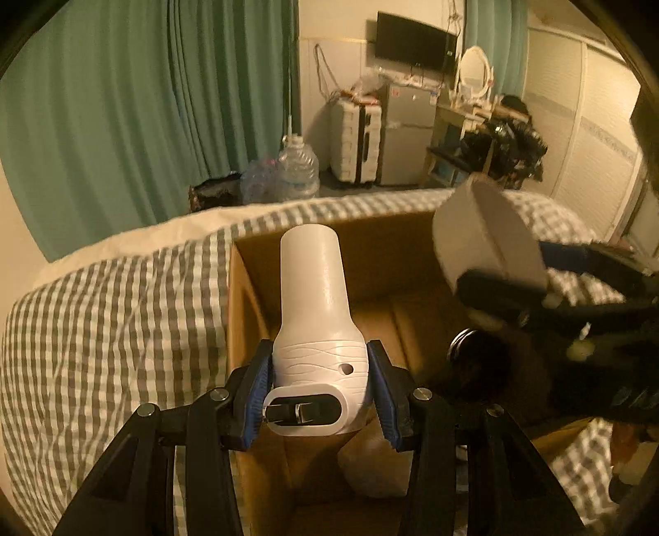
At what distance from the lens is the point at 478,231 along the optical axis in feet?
0.313

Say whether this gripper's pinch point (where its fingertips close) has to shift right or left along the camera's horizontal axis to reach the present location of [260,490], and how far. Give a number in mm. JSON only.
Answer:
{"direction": "left", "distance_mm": 29}

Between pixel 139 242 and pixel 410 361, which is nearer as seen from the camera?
pixel 410 361

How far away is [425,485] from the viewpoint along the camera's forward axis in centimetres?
4.2

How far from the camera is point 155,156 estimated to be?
3.621 feet

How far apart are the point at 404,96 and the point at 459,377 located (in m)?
1.830

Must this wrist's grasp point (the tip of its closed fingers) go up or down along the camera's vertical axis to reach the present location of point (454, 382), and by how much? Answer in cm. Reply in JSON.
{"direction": "down", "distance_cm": 3.9}

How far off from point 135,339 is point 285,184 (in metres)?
1.386

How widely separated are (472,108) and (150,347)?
242.1cm

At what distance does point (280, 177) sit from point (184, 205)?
70.9cm

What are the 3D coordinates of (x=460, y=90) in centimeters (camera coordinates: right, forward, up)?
(118.4, 142.6, 162.4)

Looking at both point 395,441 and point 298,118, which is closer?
point 395,441

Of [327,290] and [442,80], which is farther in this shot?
[442,80]

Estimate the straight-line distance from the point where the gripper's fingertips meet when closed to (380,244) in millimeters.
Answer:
94

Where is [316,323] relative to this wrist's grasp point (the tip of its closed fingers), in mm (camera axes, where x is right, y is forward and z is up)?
(-1, -29, 19)

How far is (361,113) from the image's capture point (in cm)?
134.6

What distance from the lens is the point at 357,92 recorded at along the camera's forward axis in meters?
1.422

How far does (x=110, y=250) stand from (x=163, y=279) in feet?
1.026

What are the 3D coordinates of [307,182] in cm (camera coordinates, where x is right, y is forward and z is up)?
(-7.7, 144.8, 60.1)

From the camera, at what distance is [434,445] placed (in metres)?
0.054

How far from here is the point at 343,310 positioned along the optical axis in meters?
0.110

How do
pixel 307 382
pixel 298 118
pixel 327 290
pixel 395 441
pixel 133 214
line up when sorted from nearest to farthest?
1. pixel 395 441
2. pixel 307 382
3. pixel 327 290
4. pixel 133 214
5. pixel 298 118

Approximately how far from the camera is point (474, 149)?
3.831 ft

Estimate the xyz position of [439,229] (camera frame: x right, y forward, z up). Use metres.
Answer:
(0.062, 0.120, 0.028)

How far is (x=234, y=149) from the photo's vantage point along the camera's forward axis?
1792mm

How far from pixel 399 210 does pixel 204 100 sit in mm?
1965

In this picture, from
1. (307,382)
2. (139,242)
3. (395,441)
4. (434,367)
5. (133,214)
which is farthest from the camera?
(133,214)
